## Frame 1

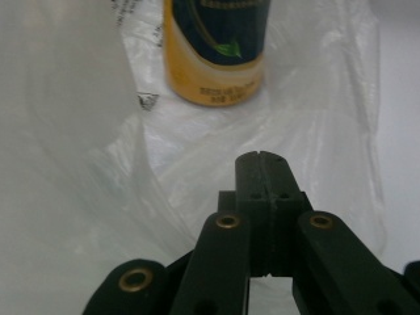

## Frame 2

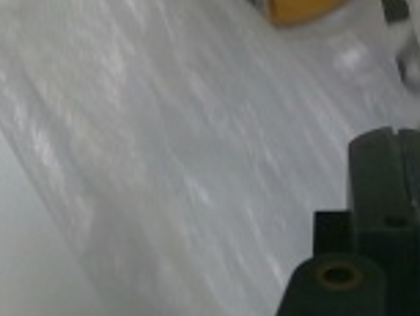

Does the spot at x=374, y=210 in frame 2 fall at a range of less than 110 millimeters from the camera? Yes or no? yes
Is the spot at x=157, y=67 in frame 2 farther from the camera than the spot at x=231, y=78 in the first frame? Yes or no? yes
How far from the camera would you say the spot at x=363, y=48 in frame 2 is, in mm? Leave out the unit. 178
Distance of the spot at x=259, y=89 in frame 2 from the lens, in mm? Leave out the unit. 184
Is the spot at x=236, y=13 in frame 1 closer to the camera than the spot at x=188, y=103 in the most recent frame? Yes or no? yes
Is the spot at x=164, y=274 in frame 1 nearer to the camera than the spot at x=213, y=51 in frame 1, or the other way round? spot at x=164, y=274 in frame 1
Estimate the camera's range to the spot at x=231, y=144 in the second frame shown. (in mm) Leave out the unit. 182
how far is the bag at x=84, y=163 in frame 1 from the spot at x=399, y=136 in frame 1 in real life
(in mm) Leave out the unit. 174
